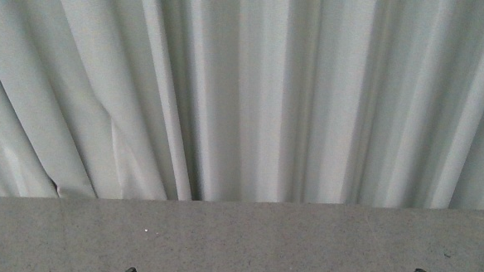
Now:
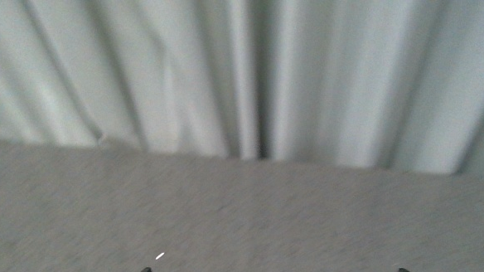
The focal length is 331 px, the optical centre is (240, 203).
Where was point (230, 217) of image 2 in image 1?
[164, 243]
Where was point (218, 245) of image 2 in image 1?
[152, 263]
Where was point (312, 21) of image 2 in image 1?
[220, 93]
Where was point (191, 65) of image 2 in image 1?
[130, 126]
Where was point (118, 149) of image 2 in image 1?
[71, 198]
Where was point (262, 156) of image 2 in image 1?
[195, 197]
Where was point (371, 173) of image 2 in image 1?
[281, 205]
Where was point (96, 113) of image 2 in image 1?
[52, 167]
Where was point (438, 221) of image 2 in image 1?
[328, 236]
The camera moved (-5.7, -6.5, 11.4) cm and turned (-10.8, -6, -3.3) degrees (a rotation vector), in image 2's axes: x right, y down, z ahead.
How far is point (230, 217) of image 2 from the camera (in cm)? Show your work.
Same point in image 1: (164, 243)
Lens distortion: small
With the camera's turn undone = (164, 243) rotated by (10.8, 6, 3.3) degrees = (200, 177)
Disparity in y = 177 − 217 = -40 px
Pixels from centre = 177 − 203 = -26 px
Depth = (focal length × move down − pixels from centre × move ahead) / disparity = (331 × (-6.5) − (-26) × 11.4) / (-40) = (-2151.5 − (-296.4)) / (-40) = -1855.1 / (-40) = 46.4 cm
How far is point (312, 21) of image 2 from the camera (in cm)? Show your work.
Same point in image 1: (220, 93)
Lens distortion: small
With the camera's turn undone = (220, 93) rotated by (10.8, 6, 3.3) degrees = (263, 18)
Disparity in x = 263 − 312 = -49 px
Pixels from centre = 263 − 240 = 23 px
Depth = (focal length × move right − pixels from centre × move ahead) / disparity = (331 × (-5.7) − 23 × 11.4) / (-49) = (-1886.7 − 262.2) / (-49) = -2148.9 / (-49) = 43.9 cm
